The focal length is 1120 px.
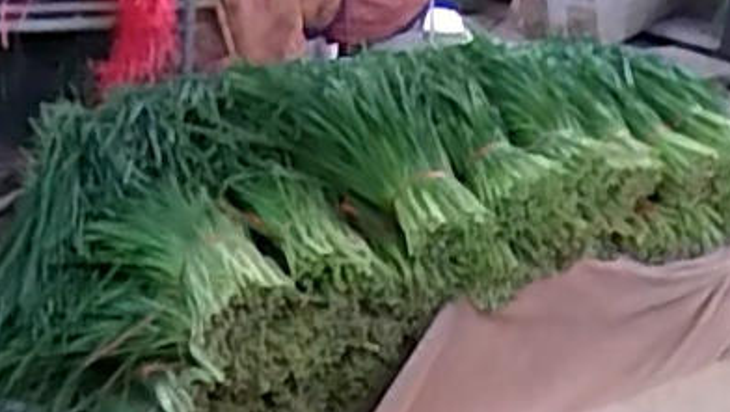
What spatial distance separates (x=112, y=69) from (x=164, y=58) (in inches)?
3.80

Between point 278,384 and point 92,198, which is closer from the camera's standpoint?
point 278,384

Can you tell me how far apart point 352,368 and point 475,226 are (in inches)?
9.29

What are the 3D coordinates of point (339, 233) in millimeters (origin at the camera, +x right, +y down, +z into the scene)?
(-30, 34, 1381)

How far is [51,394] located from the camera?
55.87 inches

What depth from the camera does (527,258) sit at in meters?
1.448

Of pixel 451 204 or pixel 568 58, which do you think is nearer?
pixel 451 204

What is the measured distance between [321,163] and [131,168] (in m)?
0.241

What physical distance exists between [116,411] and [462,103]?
0.603m

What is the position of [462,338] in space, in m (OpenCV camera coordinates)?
(0.130, 0.175, 1.489)

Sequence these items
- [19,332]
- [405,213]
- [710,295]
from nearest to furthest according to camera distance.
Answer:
[405,213]
[19,332]
[710,295]

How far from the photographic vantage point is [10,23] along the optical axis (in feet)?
5.842

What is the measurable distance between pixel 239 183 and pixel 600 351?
1.915 feet

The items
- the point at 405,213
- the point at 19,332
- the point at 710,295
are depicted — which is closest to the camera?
the point at 405,213

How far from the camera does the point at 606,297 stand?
1.576 m

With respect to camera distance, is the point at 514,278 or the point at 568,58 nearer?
the point at 514,278

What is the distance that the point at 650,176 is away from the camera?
1522mm

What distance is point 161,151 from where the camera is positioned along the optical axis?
4.924 ft

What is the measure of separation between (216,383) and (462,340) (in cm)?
34.7

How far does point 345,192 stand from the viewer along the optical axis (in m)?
1.437

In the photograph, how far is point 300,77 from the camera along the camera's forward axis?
1.597 m

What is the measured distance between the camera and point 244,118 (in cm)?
155.2

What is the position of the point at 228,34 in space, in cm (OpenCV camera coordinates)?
(-24.3, -30.7, 204.6)
